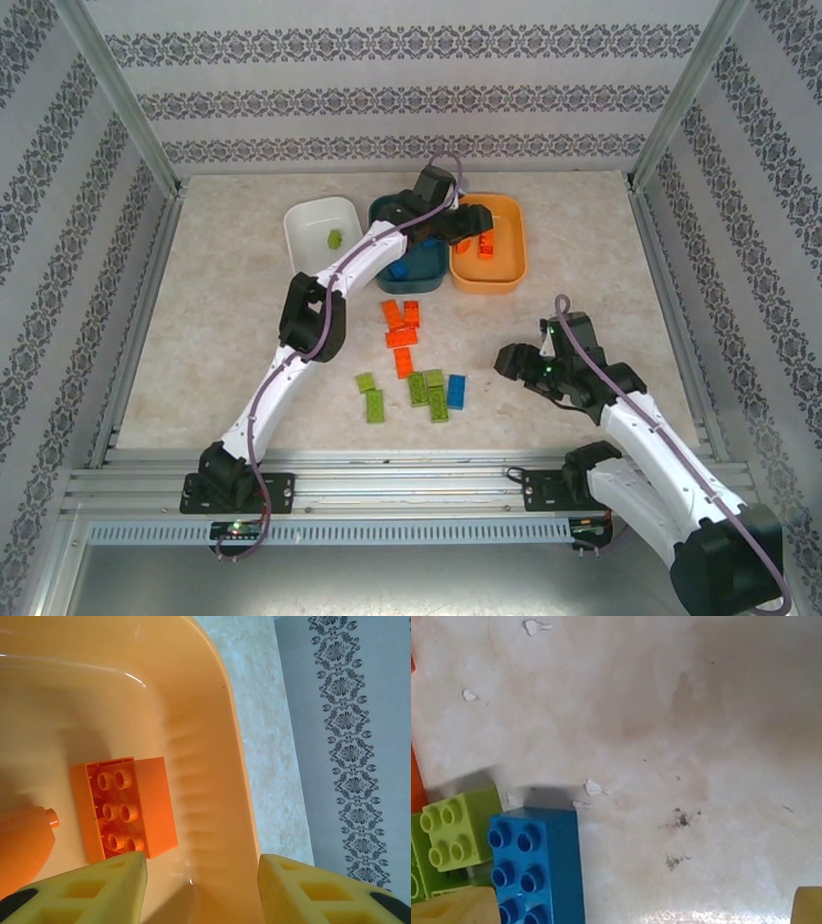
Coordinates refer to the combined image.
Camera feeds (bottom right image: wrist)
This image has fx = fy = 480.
Query: how far is the blue brick at (535,889) off the gripper centerline, left or right? No need to be exact.
Result: left: 0.04 m
Query: If we only count the gripper's forward direction, how far is the blue brick at (535,889) from the fingertips? No need to be exact.
Result: 0.07 m
